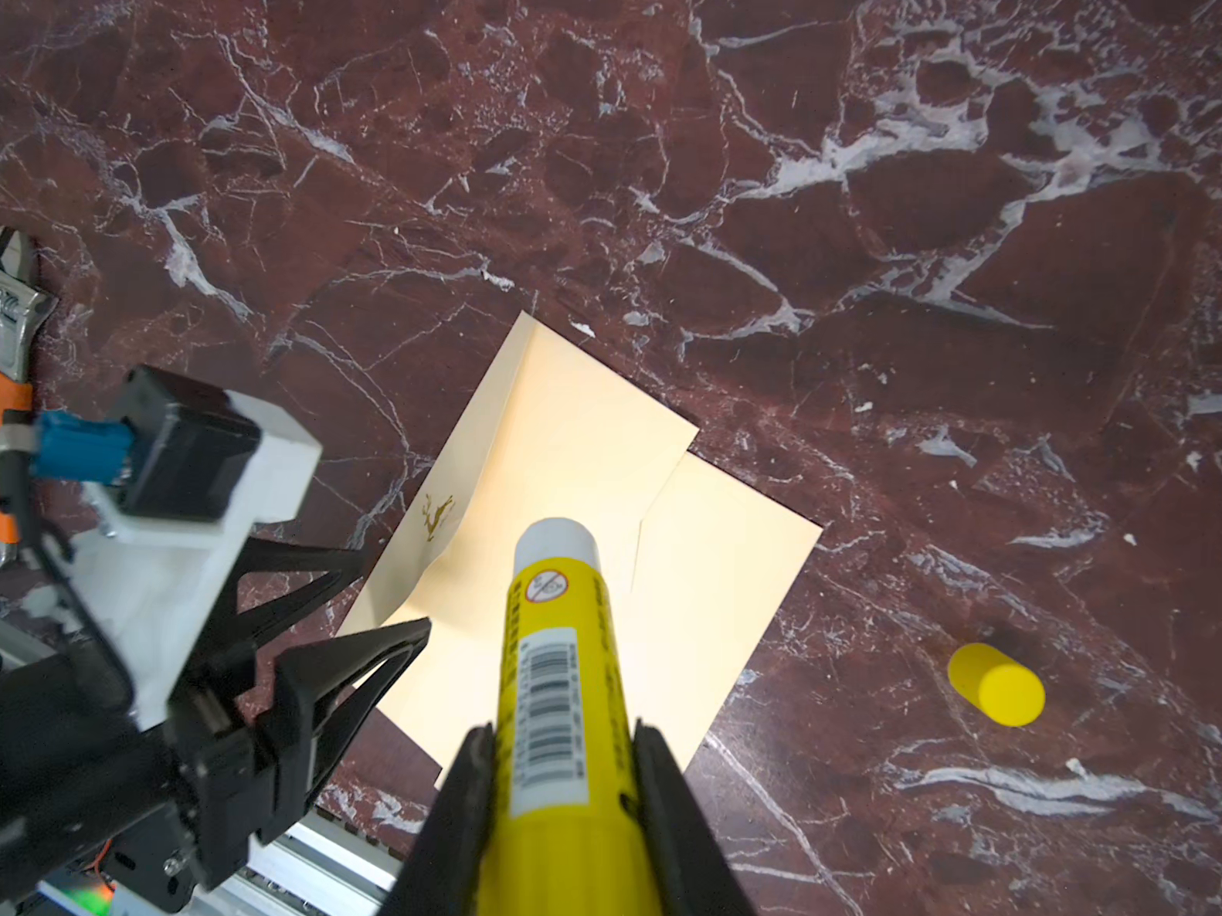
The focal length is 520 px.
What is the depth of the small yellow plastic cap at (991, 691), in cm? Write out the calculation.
True size: about 2.5 cm
Opposite edges: (979, 710), (1013, 659)
Size in pixels = sqrt((1013 - 979)^2 + (710 - 659)^2) = 61 px
Distance = focal length * true size / size in pixels = 520 * 2.5 / 61 = 21.3 cm
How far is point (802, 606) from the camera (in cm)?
26.0
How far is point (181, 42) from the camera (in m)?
0.313
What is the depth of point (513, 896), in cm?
6.1
